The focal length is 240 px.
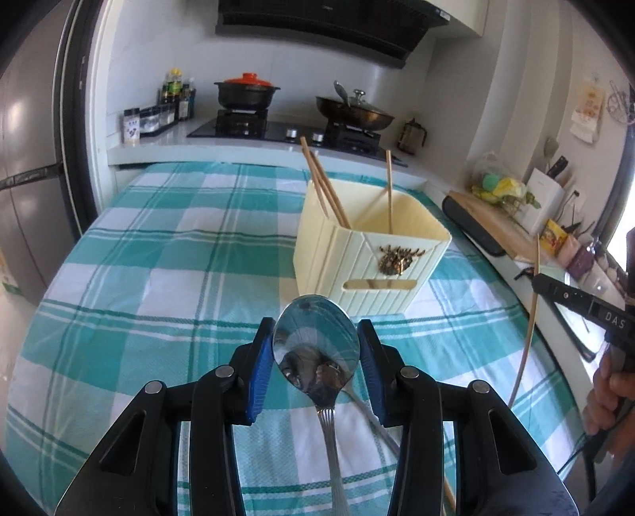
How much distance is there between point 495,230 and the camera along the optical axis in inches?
19.31

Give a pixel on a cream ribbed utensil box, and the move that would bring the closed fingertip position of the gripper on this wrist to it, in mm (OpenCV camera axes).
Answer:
(369, 254), offset (52, -43, 102)

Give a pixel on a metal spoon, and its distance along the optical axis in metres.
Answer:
[318,349], 0.099 metres

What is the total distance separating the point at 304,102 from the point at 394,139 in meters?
0.522

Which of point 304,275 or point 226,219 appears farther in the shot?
point 226,219

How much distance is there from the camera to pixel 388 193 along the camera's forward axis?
33.2cm

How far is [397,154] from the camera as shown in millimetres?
987

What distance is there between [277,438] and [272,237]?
29.4 cm

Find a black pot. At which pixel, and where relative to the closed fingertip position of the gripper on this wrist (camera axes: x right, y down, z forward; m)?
(247,93), offset (-0.231, -0.607, 0.534)

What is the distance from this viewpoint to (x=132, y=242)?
0.308m

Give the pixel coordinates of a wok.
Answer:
(355, 111)

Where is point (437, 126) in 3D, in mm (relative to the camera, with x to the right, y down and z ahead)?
(576, -647, 925)

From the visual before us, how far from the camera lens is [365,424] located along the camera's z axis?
0.642ft

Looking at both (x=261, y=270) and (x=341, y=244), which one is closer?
(x=341, y=244)

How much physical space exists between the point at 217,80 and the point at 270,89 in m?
0.393

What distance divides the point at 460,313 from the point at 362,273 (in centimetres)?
22.1

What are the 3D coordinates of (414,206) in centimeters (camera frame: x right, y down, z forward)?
(14.1, -8.1, 32.6)

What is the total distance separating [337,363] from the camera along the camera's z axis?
9.8 centimetres

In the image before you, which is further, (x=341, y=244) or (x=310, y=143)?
(x=310, y=143)

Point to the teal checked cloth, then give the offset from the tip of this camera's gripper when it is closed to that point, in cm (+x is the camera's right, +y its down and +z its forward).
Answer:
(159, 254), offset (-22.6, -4.7, 17.4)

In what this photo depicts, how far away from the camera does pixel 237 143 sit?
1.977ft

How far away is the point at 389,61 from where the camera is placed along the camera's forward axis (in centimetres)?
82.1
